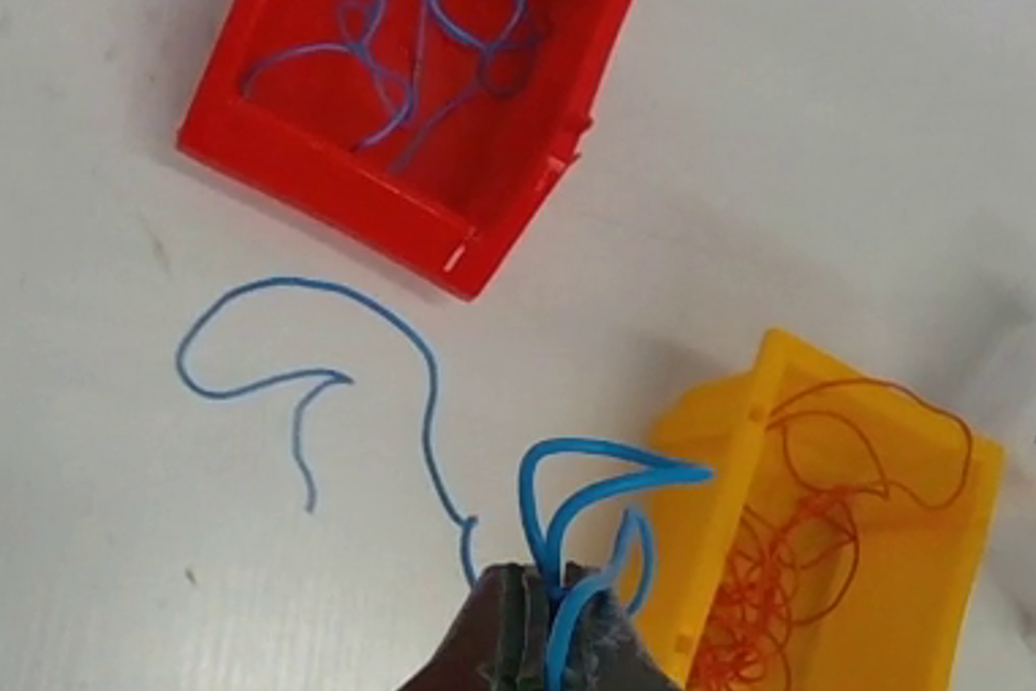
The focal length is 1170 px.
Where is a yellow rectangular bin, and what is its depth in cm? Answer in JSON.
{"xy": [822, 550], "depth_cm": 51.3}
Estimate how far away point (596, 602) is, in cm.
12.5
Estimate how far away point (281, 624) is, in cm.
43.0
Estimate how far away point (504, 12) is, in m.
0.476
